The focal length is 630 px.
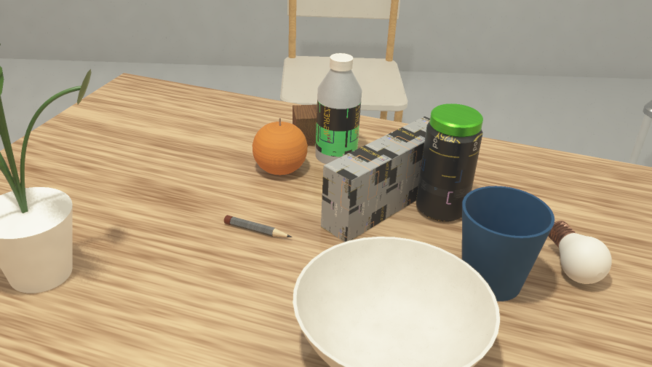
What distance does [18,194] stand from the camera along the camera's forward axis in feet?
1.980

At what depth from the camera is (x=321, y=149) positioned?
0.866m

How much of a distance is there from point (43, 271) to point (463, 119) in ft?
1.546

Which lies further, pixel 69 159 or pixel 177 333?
pixel 69 159

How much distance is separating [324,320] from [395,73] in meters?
1.865

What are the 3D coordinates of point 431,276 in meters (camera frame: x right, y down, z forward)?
(0.105, 0.093, 0.629)

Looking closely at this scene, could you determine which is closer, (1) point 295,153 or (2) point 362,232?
(2) point 362,232

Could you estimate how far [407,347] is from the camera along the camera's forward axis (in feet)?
1.931

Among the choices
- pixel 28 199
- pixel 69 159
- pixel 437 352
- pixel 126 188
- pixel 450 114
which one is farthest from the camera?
pixel 69 159

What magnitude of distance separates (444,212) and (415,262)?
0.137m

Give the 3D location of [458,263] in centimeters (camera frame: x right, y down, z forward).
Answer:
(12.9, 7.8, 61.2)

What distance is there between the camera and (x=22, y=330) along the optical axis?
59.3 centimetres

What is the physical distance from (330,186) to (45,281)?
1.021 ft

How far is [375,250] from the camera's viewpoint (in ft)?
2.093

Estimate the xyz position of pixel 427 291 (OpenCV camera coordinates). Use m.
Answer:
(0.101, 0.108, 0.628)

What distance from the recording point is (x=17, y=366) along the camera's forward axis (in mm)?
557

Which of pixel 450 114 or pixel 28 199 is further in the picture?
pixel 450 114

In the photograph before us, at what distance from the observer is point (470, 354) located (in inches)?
21.59

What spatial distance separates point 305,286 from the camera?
1.923ft

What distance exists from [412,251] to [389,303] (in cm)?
5.7

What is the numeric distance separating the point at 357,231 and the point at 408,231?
0.064 metres

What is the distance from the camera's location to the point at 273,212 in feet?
2.526

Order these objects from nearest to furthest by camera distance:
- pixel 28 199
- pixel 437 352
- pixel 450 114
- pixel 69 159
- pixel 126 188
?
pixel 437 352
pixel 28 199
pixel 450 114
pixel 126 188
pixel 69 159
